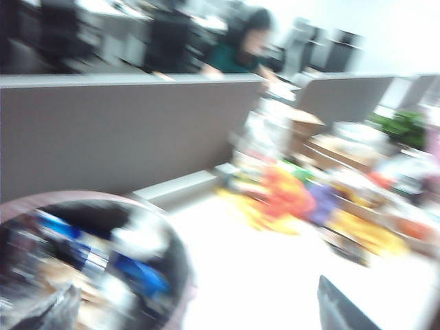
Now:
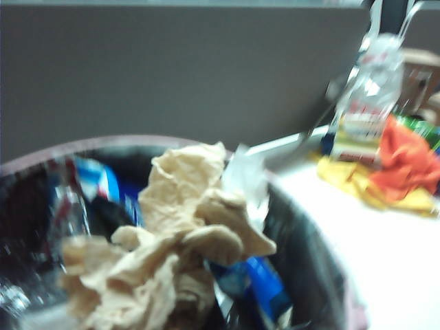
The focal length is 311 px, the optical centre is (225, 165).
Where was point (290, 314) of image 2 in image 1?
[160, 293]
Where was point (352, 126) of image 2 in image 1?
[246, 167]
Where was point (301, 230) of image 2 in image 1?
[175, 249]
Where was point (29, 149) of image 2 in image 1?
out of view
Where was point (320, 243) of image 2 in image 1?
[184, 256]
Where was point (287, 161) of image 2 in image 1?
[197, 192]
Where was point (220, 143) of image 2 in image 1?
hidden
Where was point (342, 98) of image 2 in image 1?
[241, 144]
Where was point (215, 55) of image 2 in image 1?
[137, 113]
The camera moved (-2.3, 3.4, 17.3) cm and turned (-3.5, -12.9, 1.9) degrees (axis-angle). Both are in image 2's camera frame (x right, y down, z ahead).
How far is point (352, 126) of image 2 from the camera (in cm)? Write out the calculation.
Same point in image 1: (246, 167)
Lens distortion: small
Without the rotation = (246, 167) rotated by (3.5, 12.9, -1.9) degrees = (319, 146)
Parallax in x = 319 - 352 = -33 px
Pixels from centre = 319 - 225 = 94 px
Depth = (focal length * move right - pixels from centre * move ahead) / parallax = (311 * (-2.3) - 94 * 17.3) / (-33) = (-715.3 - 1626.2) / (-33) = -2341.5 / (-33) = 71.0 cm
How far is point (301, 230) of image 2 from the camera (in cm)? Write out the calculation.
Same point in image 1: (175, 249)
Lens distortion: small
Without the rotation = (175, 249) rotated by (3.5, 12.9, -1.9) degrees = (248, 229)
Parallax in x = 248 - 301 = -53 px
Pixels from centre = 248 - 225 = 23 px
Depth = (focal length * move right - pixels from centre * move ahead) / parallax = (311 * (-2.3) - 23 * 17.3) / (-53) = (-715.3 - 397.9) / (-53) = -1113.2 / (-53) = 21.0 cm
